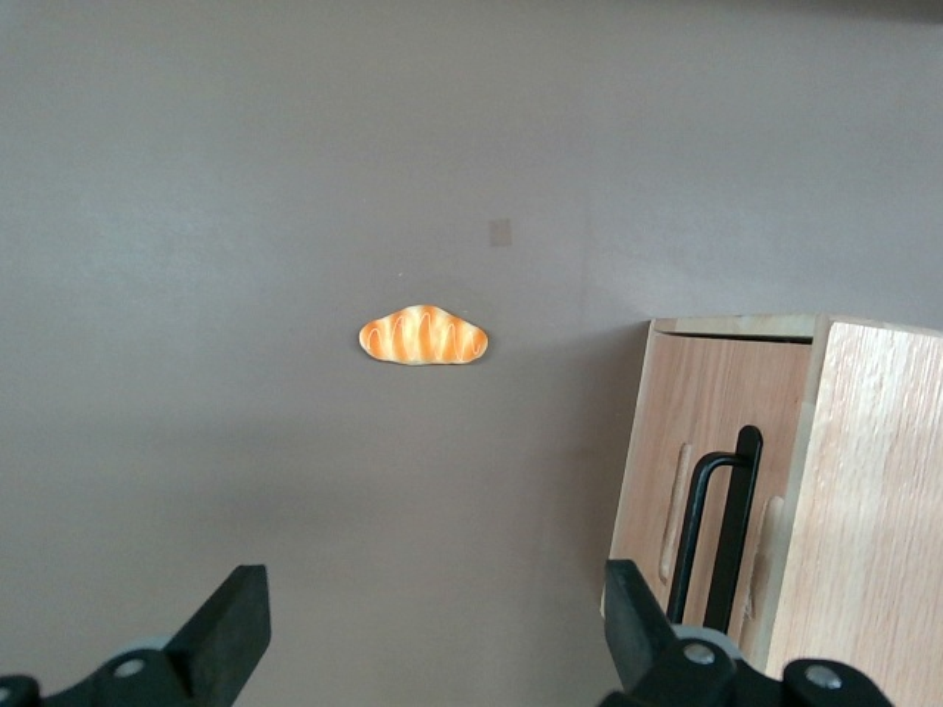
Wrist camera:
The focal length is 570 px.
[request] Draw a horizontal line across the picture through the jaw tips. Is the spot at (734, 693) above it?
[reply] No
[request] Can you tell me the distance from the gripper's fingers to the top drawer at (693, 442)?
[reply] Around 36.5 cm
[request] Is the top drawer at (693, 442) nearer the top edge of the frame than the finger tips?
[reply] Yes
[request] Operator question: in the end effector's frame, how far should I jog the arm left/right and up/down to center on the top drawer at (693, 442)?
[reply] 19.4 cm right; 6.5 cm down
